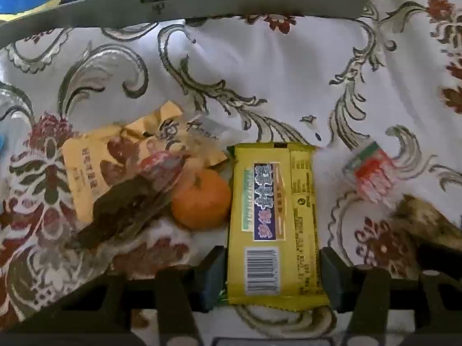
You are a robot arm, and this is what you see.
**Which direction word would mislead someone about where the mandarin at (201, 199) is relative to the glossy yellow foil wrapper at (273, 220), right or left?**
right

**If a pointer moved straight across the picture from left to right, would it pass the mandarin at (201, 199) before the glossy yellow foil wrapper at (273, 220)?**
yes

